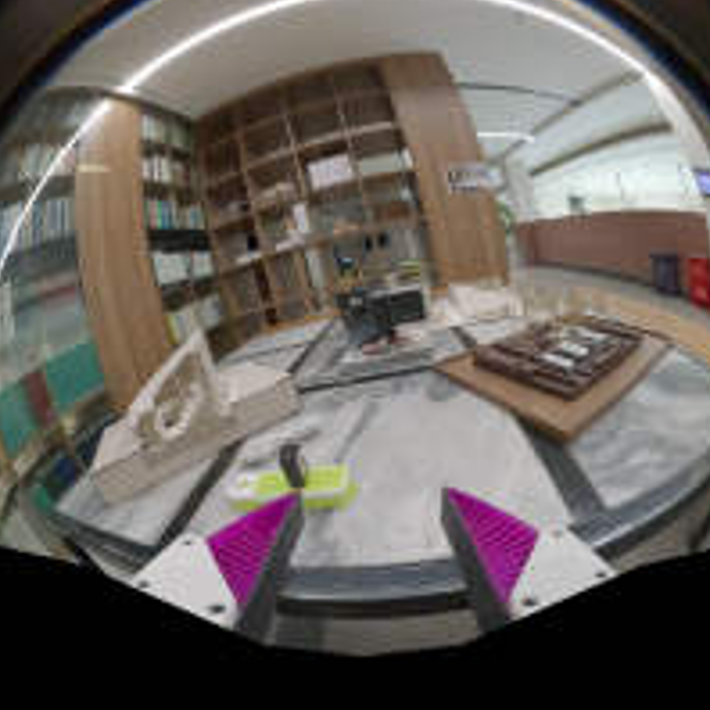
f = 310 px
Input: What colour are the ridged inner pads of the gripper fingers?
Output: Bright purple-magenta
Input: Does the camera see the surface at (x=317, y=525) at a greater distance than the wooden tray near (x=557, y=356)?
Output: No
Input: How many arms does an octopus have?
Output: Eight arms
Input: Guess how far the grey table near (x=410, y=457) is from the lens. Answer in m. Answer in a sentence.
Output: Along the camera's viewing axis, the grey table near (x=410, y=457) is 0.47 m out.
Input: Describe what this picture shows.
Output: A two-fingered gripper reaches towards a grey marbled surface holding architectural-style models and a power strip, with tall wooden shelves behind.
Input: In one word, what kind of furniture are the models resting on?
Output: Table
Input: What's the as-the-crow-flies distance from the wooden tray near (x=557, y=356) to the surface at (x=306, y=589) (m)? Answer in a sentence.
Output: Taking depth into account, the wooden tray near (x=557, y=356) and the surface at (x=306, y=589) are 0.62 m apart.
Input: Which of the surface at (x=285, y=213) or the surface at (x=306, y=589) is the shorter distance from the camera? Answer in a sentence.
Output: Of the surface at (x=285, y=213) and the surface at (x=306, y=589), the one in front from the camera's view is the surface at (x=306, y=589).
